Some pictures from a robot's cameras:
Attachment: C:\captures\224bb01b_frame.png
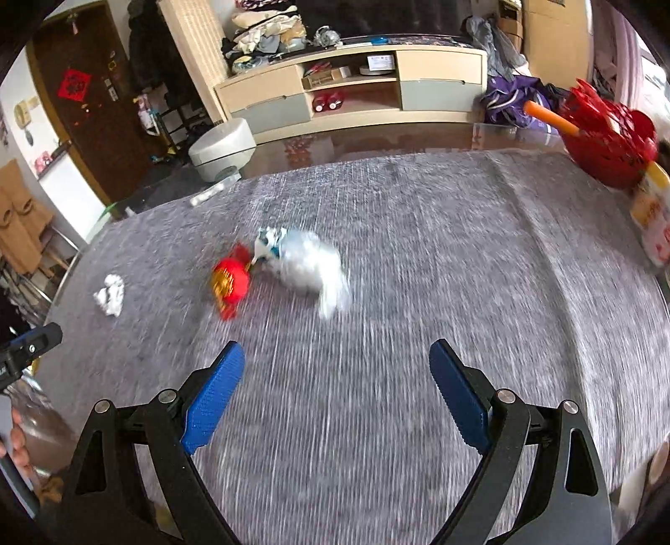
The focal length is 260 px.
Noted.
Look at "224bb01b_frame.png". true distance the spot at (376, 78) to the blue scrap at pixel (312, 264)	1377 mm.
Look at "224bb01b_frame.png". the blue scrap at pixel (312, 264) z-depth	177 mm.
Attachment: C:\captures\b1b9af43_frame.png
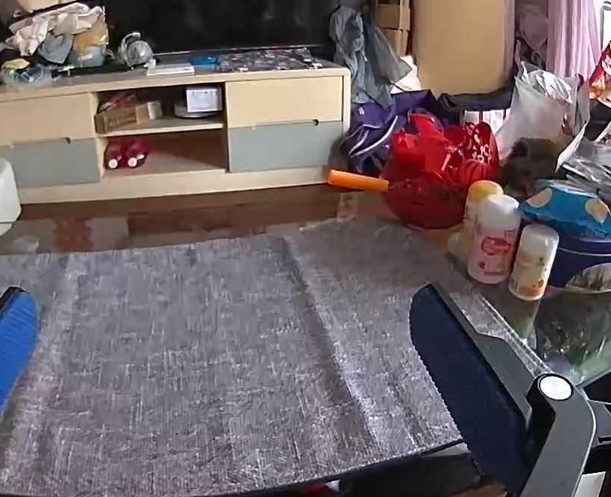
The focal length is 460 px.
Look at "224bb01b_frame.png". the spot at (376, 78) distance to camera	1058 mm.
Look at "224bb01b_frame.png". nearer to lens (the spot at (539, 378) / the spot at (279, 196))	The spot at (539, 378).
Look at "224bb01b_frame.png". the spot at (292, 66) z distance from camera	1001 mm.
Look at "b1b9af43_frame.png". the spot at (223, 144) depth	1768 mm.
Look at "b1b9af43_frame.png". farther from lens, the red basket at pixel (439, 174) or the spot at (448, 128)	The spot at (448, 128).
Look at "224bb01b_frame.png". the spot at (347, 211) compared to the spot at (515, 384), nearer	The spot at (515, 384).
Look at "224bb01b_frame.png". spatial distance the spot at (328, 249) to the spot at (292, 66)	1366 mm.
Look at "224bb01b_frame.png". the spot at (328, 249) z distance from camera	181 mm.
